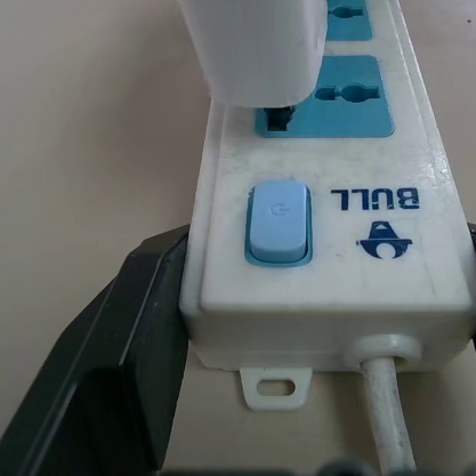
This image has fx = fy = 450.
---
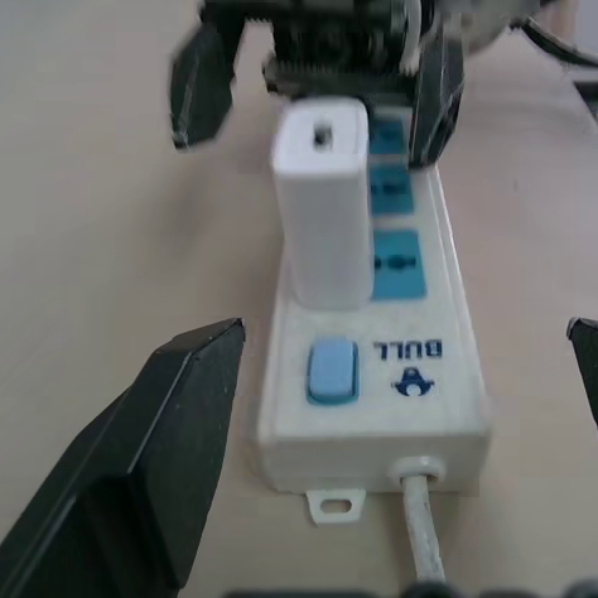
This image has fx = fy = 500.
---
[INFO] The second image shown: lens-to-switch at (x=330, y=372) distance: 125 mm.
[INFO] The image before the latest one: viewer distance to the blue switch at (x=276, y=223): 86 mm.
